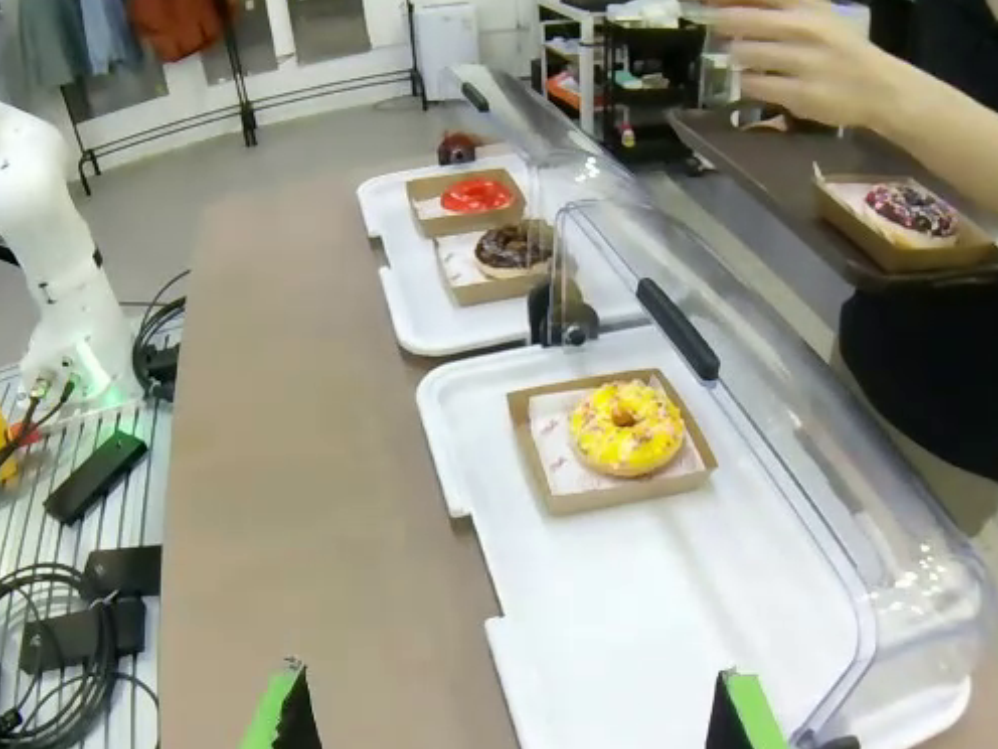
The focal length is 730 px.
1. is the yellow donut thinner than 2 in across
No.
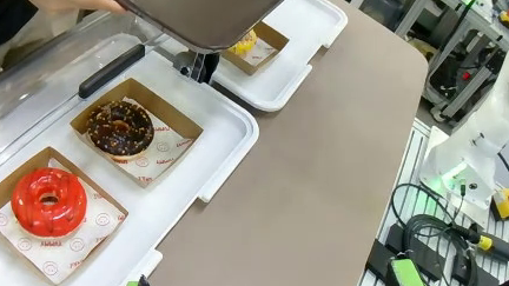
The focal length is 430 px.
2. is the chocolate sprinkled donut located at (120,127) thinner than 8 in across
Yes.
